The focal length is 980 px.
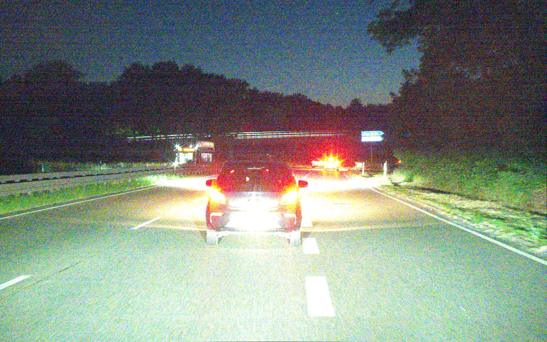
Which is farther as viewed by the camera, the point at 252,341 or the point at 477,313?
the point at 477,313

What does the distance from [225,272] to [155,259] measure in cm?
184

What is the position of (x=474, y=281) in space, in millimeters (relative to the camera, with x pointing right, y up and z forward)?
(2556, -1421, 12285)

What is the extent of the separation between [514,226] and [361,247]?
171 inches

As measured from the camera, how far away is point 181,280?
12.2 m

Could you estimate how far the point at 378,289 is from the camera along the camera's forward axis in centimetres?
1153

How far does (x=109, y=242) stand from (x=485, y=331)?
9.86 m

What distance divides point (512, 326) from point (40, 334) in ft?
14.0

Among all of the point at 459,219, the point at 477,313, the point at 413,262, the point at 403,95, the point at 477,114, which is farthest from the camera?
the point at 403,95

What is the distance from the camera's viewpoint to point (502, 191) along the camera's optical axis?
30.9 meters

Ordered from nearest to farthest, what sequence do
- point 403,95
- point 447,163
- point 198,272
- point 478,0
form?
1. point 198,272
2. point 478,0
3. point 447,163
4. point 403,95

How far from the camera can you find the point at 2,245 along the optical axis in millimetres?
16541

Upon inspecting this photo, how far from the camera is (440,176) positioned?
52.5 meters

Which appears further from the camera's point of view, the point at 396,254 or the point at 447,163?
the point at 447,163

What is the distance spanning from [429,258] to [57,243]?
6.48 metres

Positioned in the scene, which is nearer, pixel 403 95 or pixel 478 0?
pixel 478 0

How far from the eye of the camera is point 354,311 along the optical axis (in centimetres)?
999

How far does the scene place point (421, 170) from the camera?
59.0 metres

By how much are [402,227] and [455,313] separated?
38.0 feet

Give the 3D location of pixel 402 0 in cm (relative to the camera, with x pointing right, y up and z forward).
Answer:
(664, 847, 4973)

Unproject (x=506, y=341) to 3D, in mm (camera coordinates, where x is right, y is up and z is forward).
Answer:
(2009, -1472, 8346)

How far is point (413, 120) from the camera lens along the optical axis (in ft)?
202

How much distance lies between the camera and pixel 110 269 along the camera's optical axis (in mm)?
13320
